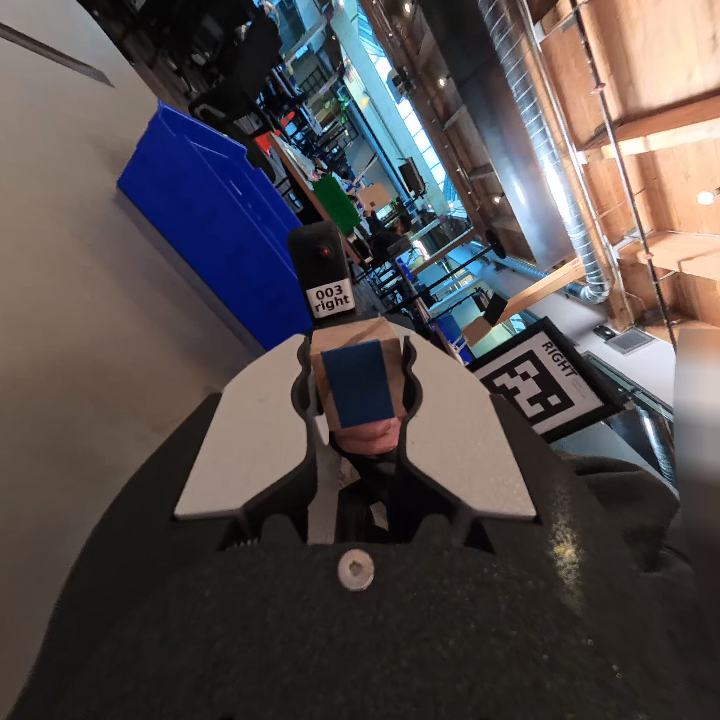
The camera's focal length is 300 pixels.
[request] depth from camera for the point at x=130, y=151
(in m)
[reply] 0.39
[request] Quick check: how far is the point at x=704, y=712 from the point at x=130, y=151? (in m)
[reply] 0.78
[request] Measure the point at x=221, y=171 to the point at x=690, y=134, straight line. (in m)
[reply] 3.45
